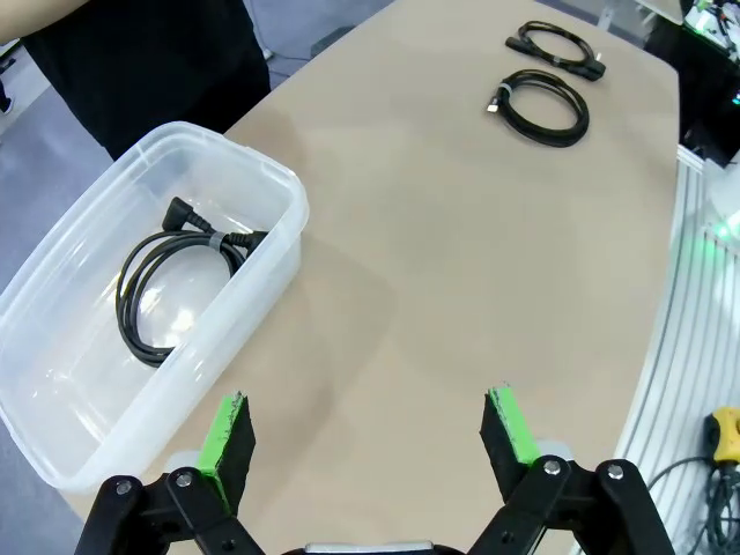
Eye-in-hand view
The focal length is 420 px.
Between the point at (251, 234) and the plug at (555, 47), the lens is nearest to the point at (251, 234).
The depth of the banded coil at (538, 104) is 55.9 cm.
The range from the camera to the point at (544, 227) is 45.7 cm.
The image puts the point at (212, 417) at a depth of 35.7 cm.
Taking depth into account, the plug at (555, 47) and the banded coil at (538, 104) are 21.6 cm apart.
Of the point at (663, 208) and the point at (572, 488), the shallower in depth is the point at (572, 488).
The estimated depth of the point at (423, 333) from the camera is 40.1 cm.
